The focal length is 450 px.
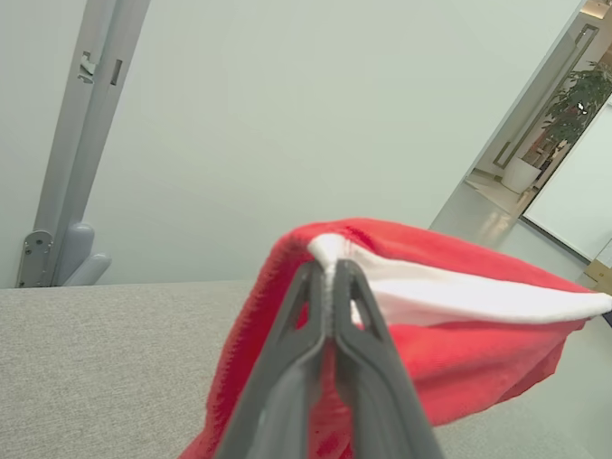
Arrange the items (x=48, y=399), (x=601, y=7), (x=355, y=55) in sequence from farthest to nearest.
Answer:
(x=601, y=7) → (x=355, y=55) → (x=48, y=399)

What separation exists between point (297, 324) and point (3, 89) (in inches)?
23.30

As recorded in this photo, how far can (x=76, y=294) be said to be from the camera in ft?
1.345

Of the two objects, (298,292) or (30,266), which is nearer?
(298,292)

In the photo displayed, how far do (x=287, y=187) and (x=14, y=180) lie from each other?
47.2 cm

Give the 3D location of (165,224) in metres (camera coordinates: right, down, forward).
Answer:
(-0.246, -0.009, 0.792)

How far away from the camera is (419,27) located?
0.851m

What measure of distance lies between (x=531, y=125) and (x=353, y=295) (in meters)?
5.003

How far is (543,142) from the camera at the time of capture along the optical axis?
4319 millimetres

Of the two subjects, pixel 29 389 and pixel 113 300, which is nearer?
pixel 29 389

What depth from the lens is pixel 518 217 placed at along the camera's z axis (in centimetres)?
415.2

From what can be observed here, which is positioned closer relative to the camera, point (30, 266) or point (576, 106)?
point (30, 266)

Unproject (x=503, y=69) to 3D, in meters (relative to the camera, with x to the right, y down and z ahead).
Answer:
(0.477, -0.388, 1.071)

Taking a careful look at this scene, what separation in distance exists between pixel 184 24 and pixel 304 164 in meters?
0.357

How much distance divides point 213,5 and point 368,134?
1.410 feet

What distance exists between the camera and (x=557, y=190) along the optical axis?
12.601 ft

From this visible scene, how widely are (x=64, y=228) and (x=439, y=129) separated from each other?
82.8 centimetres

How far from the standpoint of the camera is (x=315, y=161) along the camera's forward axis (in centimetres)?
90.4

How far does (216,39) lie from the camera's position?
650 millimetres

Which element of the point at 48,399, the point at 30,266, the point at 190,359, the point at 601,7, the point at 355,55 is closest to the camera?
the point at 48,399

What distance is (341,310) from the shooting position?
8.4 cm

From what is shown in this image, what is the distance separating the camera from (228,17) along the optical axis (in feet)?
2.103

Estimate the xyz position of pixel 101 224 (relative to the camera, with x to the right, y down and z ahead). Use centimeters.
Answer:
(-32.9, -0.8, 72.2)
